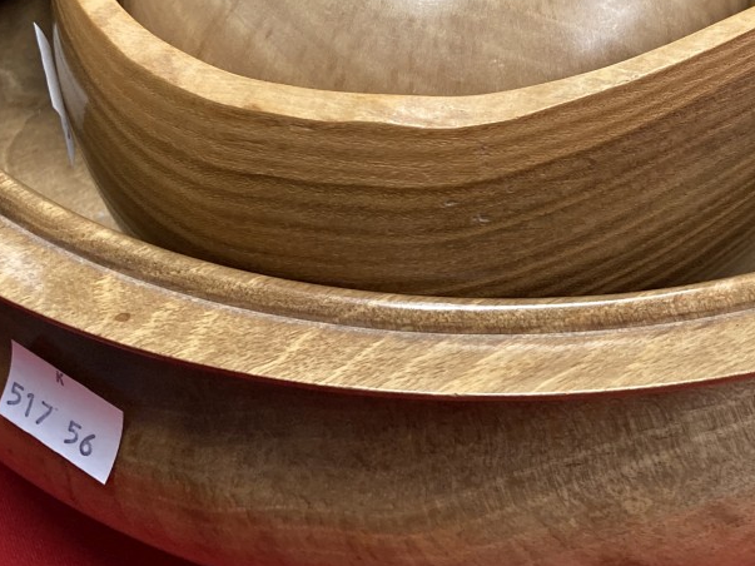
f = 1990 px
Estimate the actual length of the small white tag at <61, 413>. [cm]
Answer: 3.5 centimeters, roughly.
